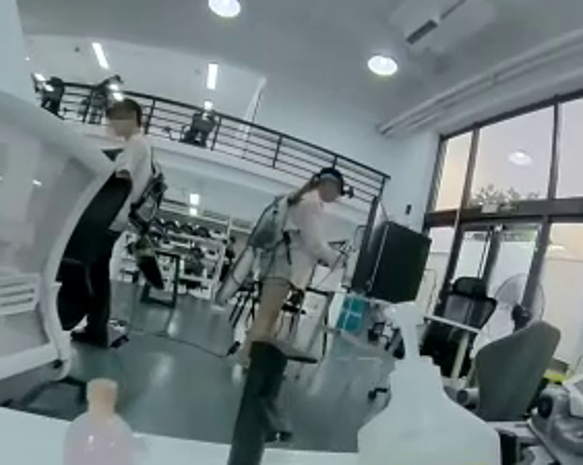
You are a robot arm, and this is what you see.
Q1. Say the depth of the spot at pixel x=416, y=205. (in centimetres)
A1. 613.3 centimetres

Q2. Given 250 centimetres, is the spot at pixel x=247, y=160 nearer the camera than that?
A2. nope

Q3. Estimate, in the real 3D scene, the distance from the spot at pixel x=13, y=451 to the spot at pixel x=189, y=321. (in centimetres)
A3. 324.3 centimetres

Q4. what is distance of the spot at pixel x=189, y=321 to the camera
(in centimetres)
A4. 325.0 centimetres

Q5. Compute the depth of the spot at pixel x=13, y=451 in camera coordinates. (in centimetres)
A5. 20.4 centimetres

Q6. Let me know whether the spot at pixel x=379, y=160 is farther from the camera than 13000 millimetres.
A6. nope

